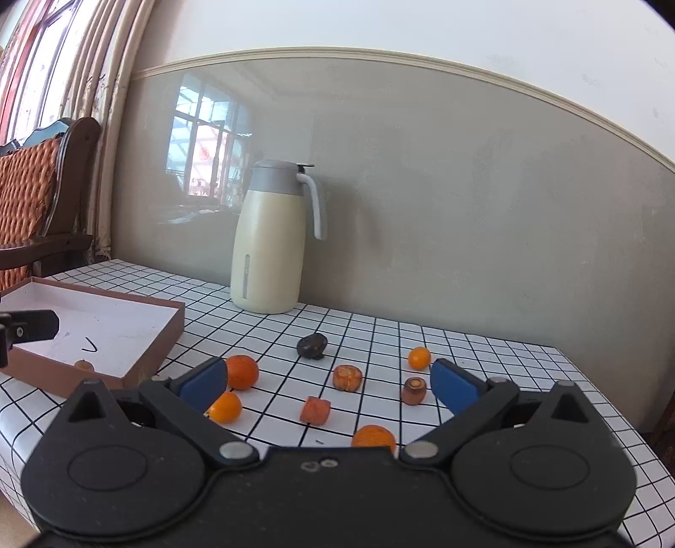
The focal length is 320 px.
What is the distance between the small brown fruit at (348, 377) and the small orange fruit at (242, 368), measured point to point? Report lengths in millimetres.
122 millimetres.
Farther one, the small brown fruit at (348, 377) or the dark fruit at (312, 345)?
The dark fruit.
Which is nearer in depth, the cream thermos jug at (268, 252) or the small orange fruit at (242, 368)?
The small orange fruit.
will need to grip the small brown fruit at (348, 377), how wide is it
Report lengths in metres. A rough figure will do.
0.03 metres.
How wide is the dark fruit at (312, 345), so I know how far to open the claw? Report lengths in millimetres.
37 millimetres.
